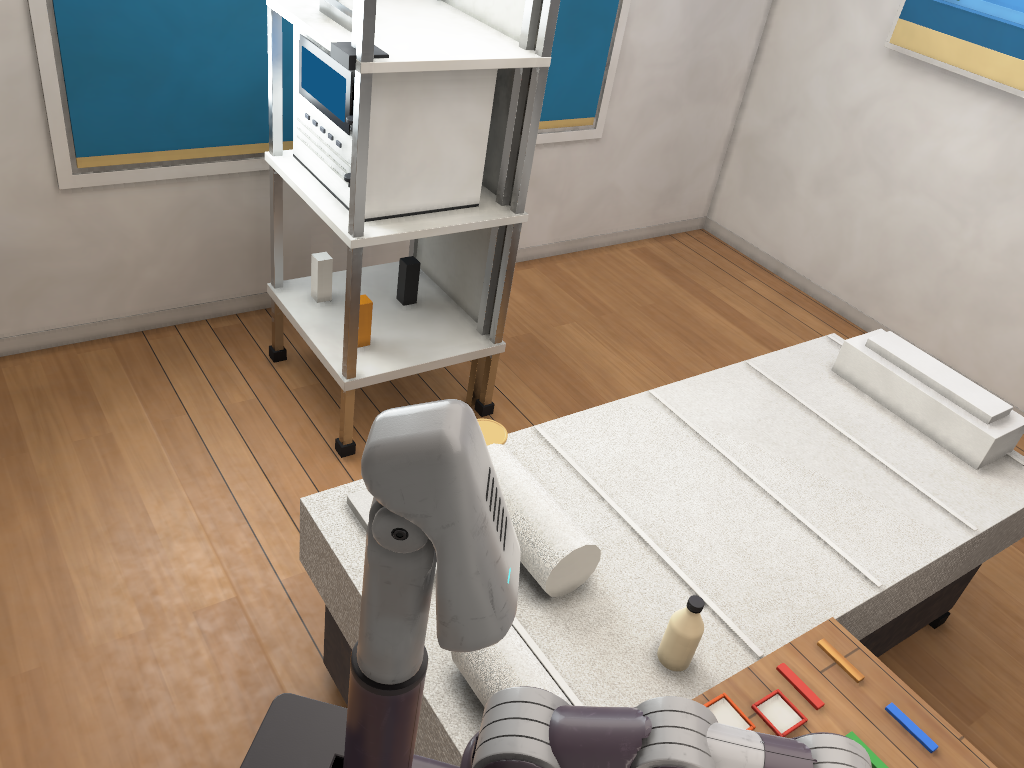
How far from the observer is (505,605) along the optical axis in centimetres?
49.7

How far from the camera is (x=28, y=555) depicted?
253.4cm

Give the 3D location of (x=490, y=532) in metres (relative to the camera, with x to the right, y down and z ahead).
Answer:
(-0.012, 0.083, 0.478)

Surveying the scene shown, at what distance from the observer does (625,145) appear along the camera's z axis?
4488mm

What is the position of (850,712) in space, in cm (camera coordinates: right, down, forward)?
(61.1, 59.3, 154.9)

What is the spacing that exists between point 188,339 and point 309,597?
4.779 feet

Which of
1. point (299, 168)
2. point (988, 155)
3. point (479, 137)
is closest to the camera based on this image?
point (479, 137)

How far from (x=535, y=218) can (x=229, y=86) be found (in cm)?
172.9

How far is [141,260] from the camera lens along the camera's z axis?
335.8cm

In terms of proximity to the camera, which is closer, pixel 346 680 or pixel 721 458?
pixel 346 680

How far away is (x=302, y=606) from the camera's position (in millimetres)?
2533

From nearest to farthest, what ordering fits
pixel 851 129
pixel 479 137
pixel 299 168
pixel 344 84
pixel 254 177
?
pixel 344 84, pixel 479 137, pixel 299 168, pixel 254 177, pixel 851 129

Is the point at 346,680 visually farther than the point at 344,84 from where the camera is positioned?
No

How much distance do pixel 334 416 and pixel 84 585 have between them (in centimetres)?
106.9

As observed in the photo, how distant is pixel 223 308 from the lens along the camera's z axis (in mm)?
3678

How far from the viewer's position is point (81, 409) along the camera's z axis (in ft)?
10.12

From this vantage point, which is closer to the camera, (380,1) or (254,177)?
(380,1)

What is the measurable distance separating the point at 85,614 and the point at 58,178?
154.3 cm

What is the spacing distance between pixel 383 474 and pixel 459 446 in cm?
4.3

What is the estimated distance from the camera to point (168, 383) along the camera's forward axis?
327.6 centimetres

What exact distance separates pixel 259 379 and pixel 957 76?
10.809ft

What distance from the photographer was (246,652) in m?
2.38

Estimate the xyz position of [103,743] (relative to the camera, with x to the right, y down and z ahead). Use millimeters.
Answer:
(-1006, 885, 2113)
